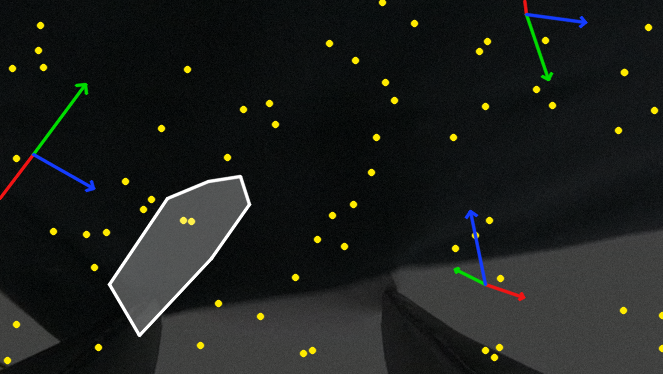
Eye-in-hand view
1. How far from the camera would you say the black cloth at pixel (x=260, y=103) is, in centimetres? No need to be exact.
About 11 centimeters from the camera.
